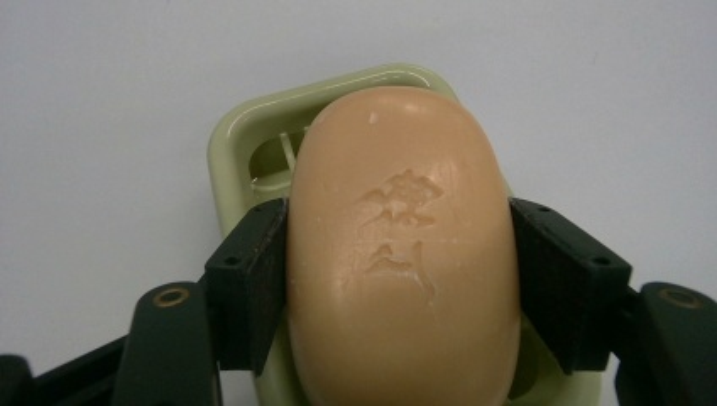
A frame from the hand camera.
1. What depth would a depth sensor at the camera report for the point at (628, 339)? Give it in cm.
The point at (628, 339) is at a depth of 6.5 cm.
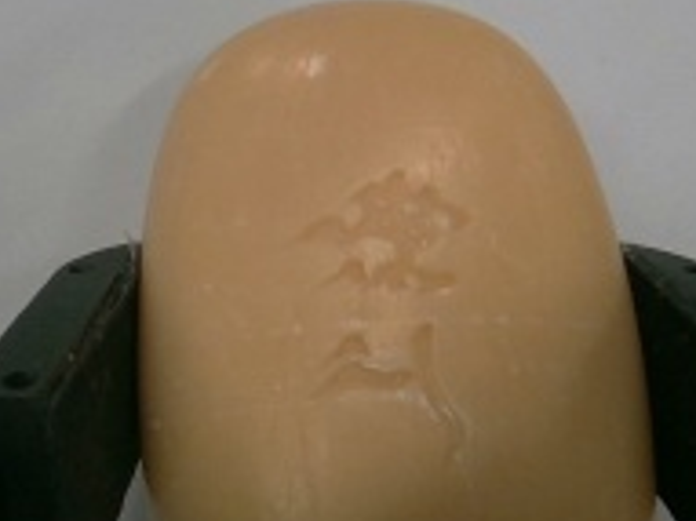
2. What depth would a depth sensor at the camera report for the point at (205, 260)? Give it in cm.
The point at (205, 260) is at a depth of 8.1 cm.
